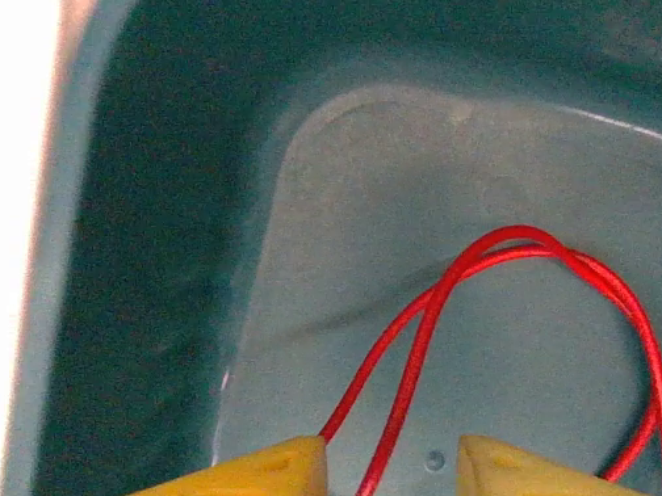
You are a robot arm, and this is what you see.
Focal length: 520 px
**Question:** With 10 centimeters more along my pointing direction, would I still be short of the dark teal plastic tray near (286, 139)?
**Answer:** no

**Question:** vertical offset, wrist-cam image, gripper line to the dark teal plastic tray
A rough figure will do.
**Answer:** 4 centimeters up

**Question:** How far is the dark teal plastic tray displaced sideways from the gripper fingers? A rough figure will do.
**Answer:** 3 centimeters left

